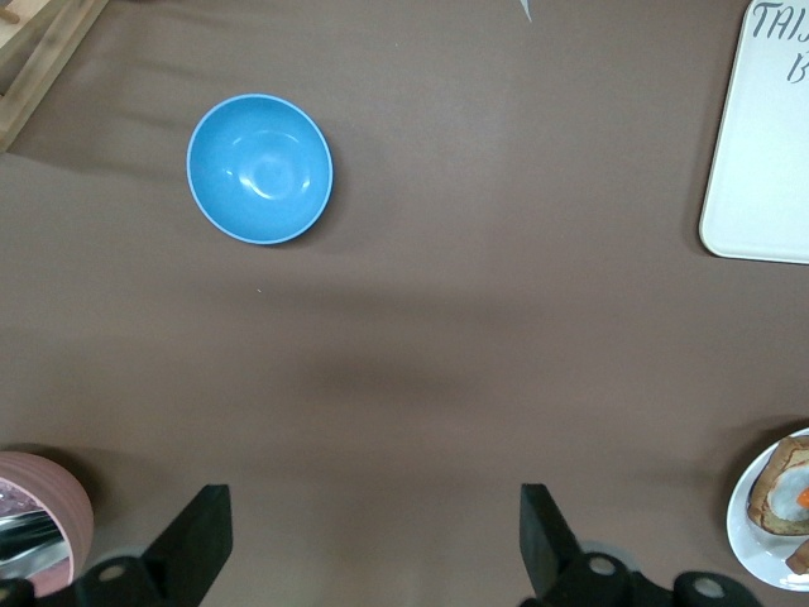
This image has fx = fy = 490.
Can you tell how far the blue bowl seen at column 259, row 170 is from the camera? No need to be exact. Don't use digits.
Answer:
four hundred ninety-four millimetres
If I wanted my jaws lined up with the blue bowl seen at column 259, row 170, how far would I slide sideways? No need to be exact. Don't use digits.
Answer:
left one hundred forty-one millimetres
